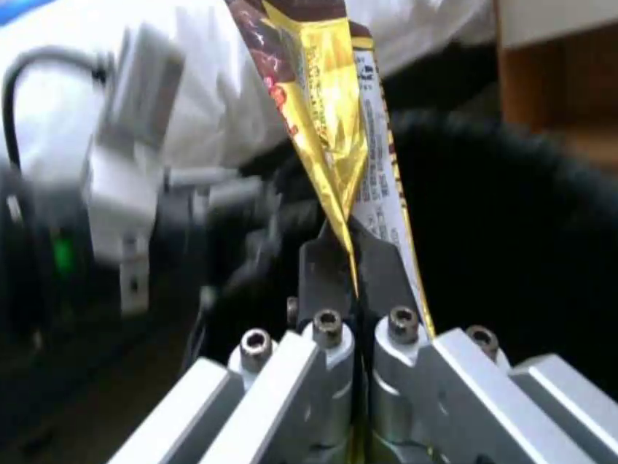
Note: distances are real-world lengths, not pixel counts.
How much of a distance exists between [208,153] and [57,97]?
190mm

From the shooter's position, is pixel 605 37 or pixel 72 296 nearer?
pixel 72 296

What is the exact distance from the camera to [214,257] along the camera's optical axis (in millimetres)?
175

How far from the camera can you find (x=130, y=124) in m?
0.16

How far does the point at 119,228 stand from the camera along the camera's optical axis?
155 mm

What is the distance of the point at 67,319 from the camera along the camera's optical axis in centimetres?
15.4

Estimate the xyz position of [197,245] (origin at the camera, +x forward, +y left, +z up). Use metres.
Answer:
(0.167, 0.052, -0.005)

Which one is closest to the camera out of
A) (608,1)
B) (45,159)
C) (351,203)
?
(351,203)

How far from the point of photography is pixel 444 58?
35.10 inches

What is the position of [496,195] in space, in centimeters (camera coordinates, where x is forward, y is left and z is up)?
(21.9, -11.7, 1.7)

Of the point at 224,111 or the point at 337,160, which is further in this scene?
the point at 224,111

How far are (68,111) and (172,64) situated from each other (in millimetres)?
319

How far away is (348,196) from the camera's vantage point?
125mm

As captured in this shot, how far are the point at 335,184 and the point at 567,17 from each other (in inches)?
33.96

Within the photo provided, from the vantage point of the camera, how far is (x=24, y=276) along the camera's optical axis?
0.14 meters

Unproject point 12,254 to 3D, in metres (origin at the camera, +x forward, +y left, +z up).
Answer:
(0.137, 0.116, -0.007)

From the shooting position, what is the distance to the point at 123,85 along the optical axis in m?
0.16

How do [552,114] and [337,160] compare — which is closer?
[337,160]

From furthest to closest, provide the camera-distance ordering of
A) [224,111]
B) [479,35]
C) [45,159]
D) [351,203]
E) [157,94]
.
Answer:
[479,35] > [224,111] > [45,159] > [157,94] > [351,203]

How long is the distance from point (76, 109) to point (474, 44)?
0.94 metres

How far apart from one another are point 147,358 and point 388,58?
0.65 metres

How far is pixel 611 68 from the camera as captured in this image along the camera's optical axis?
94.7 centimetres

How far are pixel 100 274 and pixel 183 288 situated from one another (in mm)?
36
